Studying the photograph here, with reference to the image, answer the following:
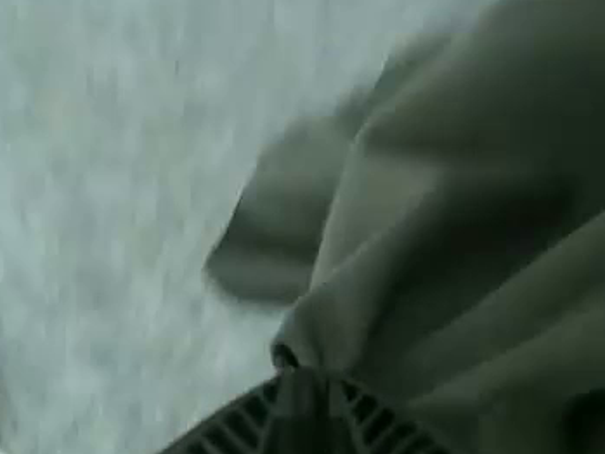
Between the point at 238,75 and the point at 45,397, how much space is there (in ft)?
0.404

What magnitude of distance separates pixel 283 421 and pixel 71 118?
0.627 ft

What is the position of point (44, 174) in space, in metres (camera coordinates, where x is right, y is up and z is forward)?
(-0.089, 0.018, 0.280)

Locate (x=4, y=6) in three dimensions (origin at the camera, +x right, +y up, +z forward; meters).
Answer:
(-0.109, 0.081, 0.302)

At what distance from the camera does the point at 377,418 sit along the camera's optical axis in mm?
117

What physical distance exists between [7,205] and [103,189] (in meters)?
0.037

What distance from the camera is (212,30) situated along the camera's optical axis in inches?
10.67

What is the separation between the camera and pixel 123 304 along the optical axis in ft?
0.850

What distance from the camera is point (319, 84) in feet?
0.832

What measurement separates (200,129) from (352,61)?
0.182ft

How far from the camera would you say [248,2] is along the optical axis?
0.268m

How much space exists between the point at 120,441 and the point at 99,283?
0.052 meters

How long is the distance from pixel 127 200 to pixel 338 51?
86 mm

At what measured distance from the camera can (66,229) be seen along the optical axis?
10.72 inches

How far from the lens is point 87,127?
279 mm

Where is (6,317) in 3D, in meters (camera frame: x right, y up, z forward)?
(-0.100, -0.031, 0.273)

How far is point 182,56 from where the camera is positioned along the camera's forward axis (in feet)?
0.894

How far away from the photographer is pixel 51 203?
0.276m
